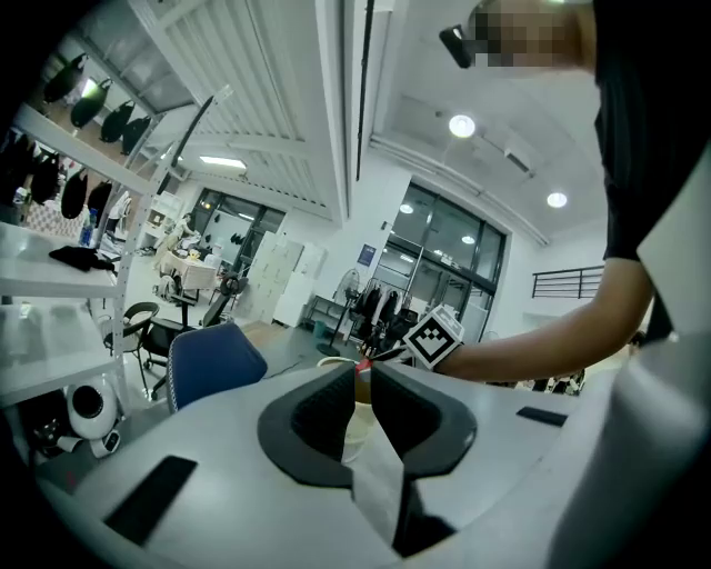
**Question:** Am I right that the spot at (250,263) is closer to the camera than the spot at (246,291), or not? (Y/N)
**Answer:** N.

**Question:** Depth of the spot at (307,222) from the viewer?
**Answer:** 366 cm.

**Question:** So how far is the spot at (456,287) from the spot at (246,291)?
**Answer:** 503 cm.

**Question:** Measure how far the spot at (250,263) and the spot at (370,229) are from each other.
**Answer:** 317 cm.

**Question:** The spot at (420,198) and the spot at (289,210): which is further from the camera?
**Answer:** The spot at (420,198).

